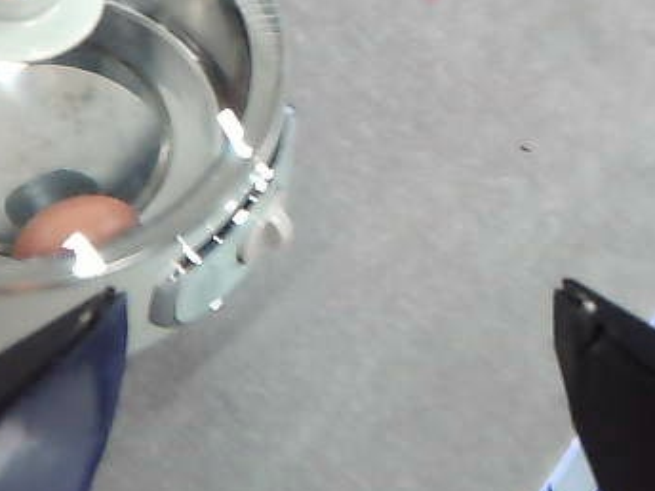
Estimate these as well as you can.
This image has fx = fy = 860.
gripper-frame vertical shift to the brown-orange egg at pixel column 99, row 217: 10.2cm down.
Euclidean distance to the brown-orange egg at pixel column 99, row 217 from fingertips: 28.6cm.
